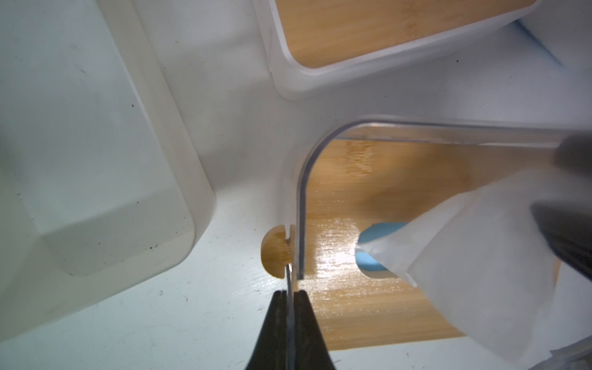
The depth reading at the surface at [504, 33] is 18.9 cm.
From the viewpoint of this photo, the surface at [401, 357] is 21.2 cm away.
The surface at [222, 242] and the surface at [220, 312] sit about 5.8 cm from each other.
